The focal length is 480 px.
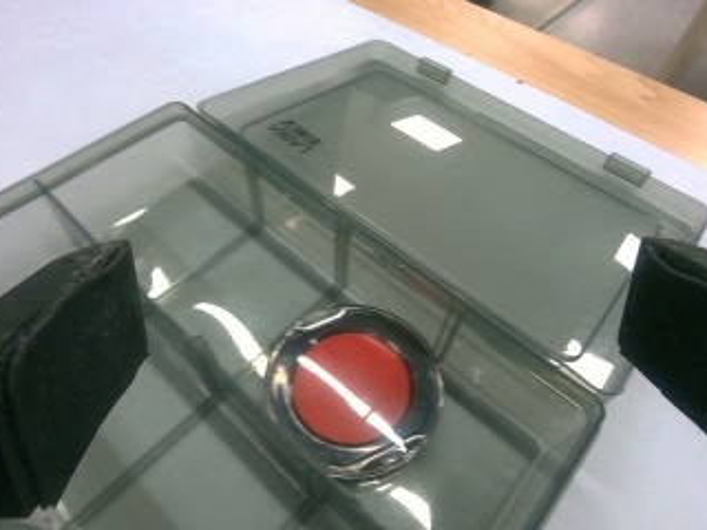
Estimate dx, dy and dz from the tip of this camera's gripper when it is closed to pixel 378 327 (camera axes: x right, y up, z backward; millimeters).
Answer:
(2, -17, -66)

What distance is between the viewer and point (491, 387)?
0.174 metres

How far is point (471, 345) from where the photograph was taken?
0.550 ft

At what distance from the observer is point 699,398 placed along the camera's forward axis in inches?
2.89

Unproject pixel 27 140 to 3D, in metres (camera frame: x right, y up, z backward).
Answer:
(-0.169, 0.065, -0.245)

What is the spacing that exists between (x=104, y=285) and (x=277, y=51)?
266 mm

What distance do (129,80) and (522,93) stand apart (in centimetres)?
23.2

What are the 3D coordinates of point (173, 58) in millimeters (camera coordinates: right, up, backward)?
(-111, 128, -293)

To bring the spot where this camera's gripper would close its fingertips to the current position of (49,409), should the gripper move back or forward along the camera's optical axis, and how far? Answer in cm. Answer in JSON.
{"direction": "back", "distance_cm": 5.2}

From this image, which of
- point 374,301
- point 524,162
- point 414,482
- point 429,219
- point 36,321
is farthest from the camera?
point 524,162

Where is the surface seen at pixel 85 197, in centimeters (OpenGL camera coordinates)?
(-12.6, 3.2, -22.2)

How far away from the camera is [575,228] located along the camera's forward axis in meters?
0.221

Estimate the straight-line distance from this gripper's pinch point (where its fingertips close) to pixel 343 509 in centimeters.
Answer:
7.8

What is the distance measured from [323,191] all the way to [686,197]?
17.2 cm

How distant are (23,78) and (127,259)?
0.274 metres

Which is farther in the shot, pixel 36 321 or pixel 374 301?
pixel 374 301

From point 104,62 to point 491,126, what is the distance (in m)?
0.232

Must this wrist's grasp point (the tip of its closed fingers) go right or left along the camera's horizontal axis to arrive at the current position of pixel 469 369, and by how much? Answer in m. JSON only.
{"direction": "right", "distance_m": 0.035}

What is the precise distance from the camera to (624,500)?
0.157 metres

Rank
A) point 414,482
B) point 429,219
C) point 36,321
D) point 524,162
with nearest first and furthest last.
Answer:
point 36,321, point 414,482, point 429,219, point 524,162

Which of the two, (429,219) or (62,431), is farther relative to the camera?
(429,219)

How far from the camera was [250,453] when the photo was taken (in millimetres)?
157

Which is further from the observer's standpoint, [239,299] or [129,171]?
[129,171]

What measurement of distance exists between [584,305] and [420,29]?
9.97 inches

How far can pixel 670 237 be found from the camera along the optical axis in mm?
219

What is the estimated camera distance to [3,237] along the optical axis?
207 mm

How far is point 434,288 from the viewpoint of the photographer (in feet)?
0.531
